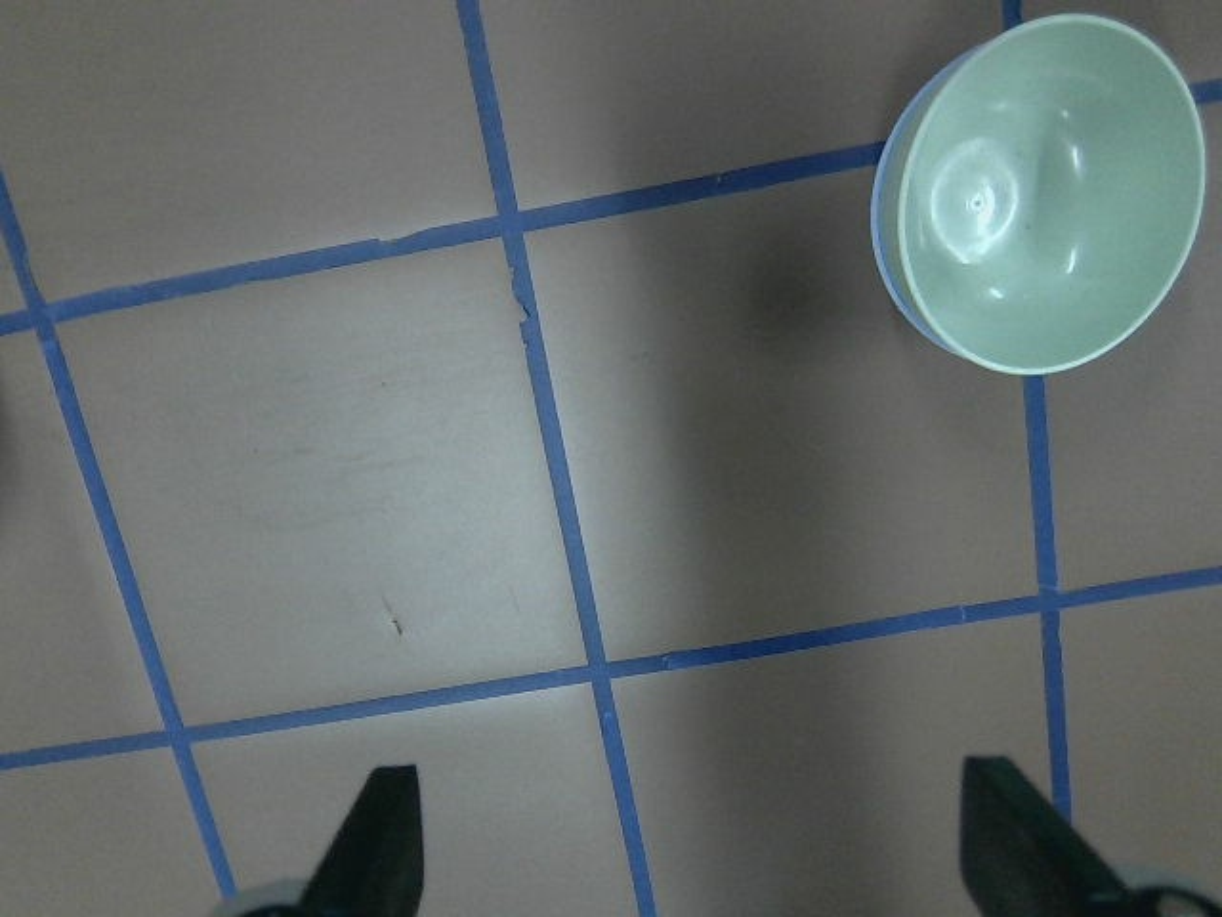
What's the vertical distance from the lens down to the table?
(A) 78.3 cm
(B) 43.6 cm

(B) 43.6 cm

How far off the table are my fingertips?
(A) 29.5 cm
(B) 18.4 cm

(A) 29.5 cm

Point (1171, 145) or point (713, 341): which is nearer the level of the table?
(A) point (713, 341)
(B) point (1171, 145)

(A) point (713, 341)

